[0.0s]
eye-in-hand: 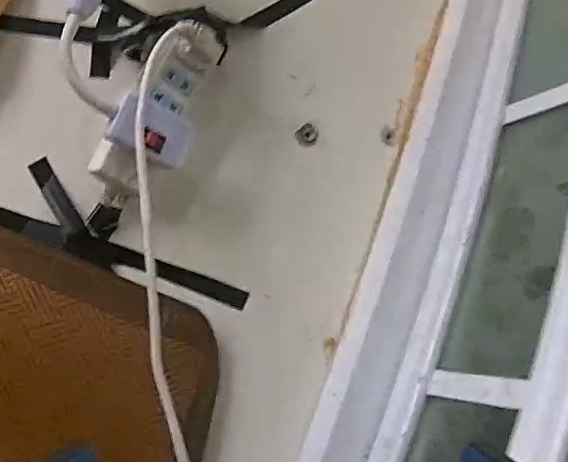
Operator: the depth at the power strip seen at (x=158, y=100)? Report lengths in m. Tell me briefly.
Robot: Looks like 0.489 metres.
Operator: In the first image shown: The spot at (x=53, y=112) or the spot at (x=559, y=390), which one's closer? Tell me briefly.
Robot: The spot at (x=559, y=390) is the nearer one.
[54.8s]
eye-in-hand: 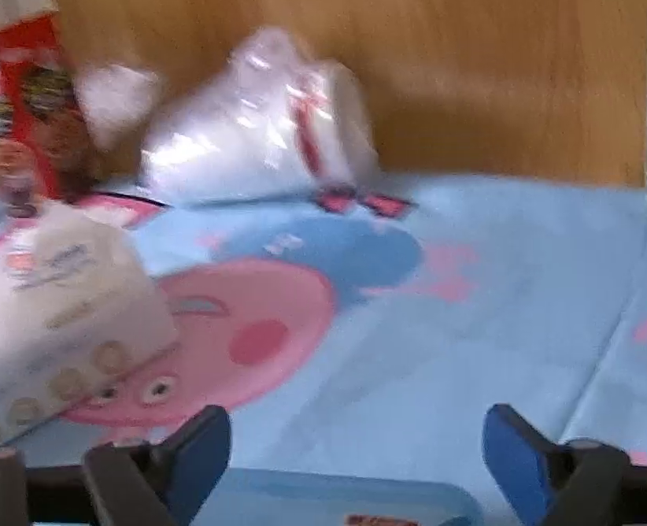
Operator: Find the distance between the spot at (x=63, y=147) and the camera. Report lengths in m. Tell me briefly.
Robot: Looks like 0.519 metres.
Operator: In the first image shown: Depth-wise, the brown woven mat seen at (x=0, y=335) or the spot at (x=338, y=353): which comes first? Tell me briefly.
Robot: Going with the brown woven mat seen at (x=0, y=335).
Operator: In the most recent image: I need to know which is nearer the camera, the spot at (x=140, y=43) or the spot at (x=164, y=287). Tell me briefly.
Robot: The spot at (x=164, y=287) is closest.
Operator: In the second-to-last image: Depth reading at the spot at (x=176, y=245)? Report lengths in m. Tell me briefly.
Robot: Close to 0.522 metres.
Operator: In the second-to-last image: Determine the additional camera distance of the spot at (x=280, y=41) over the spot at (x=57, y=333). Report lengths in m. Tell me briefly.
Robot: About 0.163 metres.
